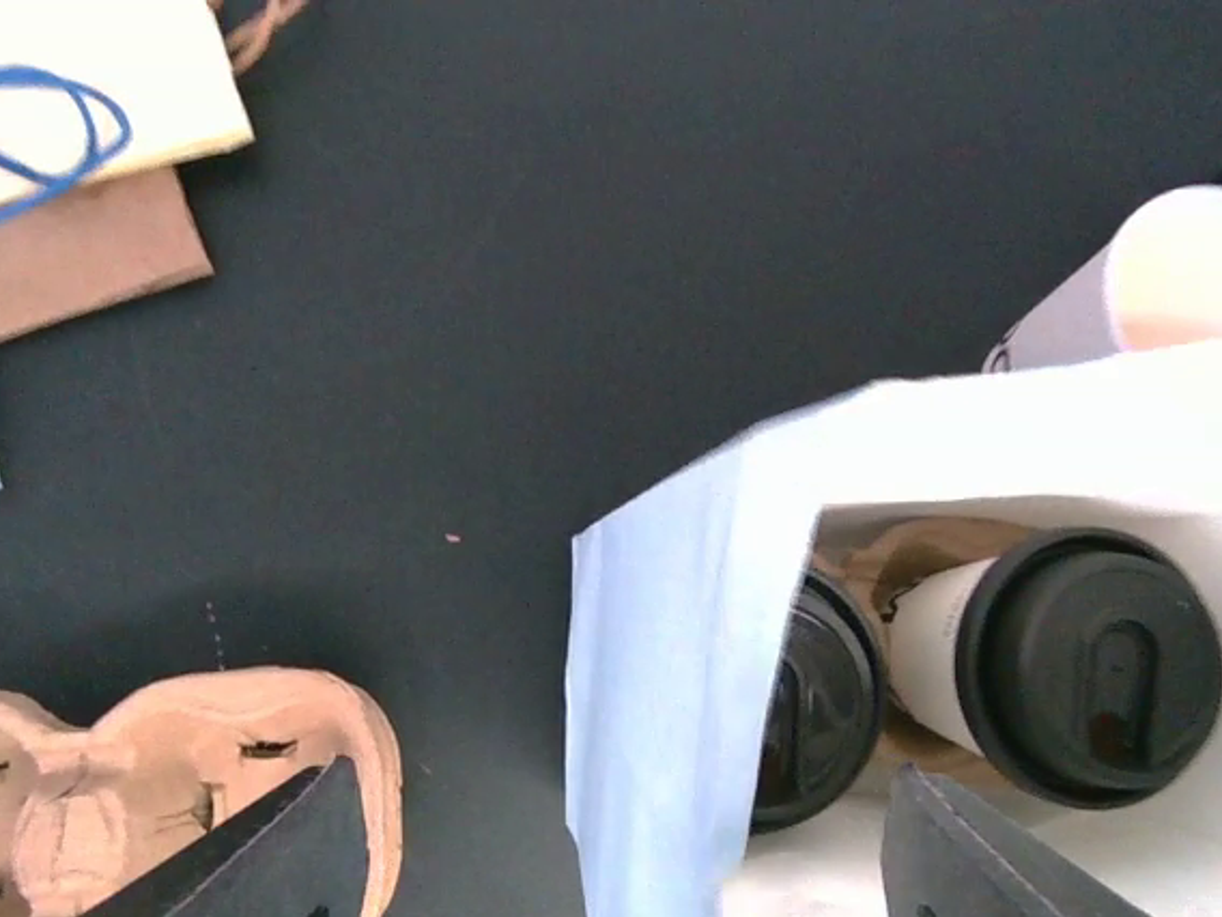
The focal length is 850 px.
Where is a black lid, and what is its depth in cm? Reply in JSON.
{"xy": [1089, 651], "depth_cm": 24.7}
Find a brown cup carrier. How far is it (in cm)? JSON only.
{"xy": [52, 812], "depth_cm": 27.6}
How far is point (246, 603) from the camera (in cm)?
35.0
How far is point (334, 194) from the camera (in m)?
0.38
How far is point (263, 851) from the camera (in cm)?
7.0
